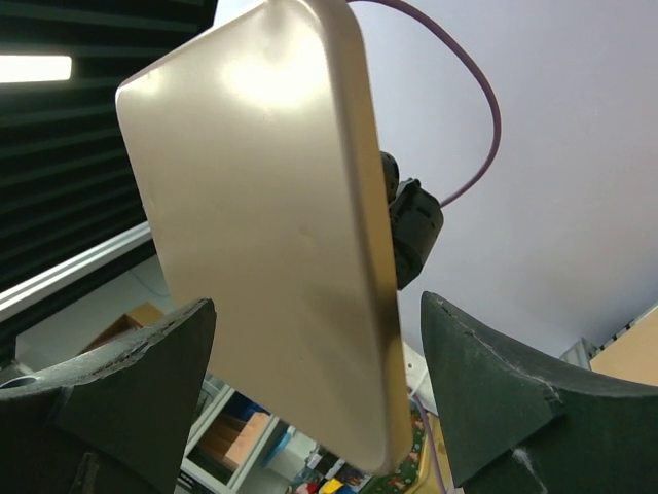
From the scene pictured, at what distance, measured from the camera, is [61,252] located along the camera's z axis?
2.685m

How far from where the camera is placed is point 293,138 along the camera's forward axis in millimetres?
122

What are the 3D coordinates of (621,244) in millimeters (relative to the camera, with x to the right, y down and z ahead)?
(482, -9, 665)

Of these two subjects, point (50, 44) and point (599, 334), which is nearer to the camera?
point (599, 334)

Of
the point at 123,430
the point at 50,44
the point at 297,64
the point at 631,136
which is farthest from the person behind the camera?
the point at 50,44

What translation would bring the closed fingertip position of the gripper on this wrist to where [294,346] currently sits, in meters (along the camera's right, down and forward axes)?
(-0.009, 0.019, 0.014)

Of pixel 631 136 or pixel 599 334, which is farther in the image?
pixel 599 334

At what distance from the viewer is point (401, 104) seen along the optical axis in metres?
0.695

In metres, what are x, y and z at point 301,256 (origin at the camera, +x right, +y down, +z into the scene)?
(-0.010, 0.002, 0.140)

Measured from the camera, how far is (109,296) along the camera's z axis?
2860 millimetres

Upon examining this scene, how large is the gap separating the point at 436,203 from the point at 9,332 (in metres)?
2.905

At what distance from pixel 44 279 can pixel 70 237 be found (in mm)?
2443

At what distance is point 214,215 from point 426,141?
606 millimetres

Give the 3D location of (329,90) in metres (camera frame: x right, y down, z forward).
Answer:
(0.000, -0.043, 0.108)

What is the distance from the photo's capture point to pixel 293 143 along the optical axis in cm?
12.3

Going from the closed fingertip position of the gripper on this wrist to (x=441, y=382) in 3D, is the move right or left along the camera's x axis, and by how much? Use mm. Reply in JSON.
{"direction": "right", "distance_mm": 38}

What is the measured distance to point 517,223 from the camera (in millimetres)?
714

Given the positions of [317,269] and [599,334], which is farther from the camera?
[599,334]

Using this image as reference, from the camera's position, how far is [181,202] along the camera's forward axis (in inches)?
7.41

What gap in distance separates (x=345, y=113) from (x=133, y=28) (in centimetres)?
276.0

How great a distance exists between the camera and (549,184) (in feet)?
2.185

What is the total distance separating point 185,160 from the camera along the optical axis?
17.1 cm

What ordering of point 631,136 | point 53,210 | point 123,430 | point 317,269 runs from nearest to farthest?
point 123,430 → point 317,269 → point 631,136 → point 53,210

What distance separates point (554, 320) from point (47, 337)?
2.861 m

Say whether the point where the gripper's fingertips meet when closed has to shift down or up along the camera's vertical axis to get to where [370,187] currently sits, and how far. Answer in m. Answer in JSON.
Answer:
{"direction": "up", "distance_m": 0.037}

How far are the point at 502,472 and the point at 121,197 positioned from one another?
3.363 metres

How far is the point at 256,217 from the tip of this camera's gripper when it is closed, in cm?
3.8
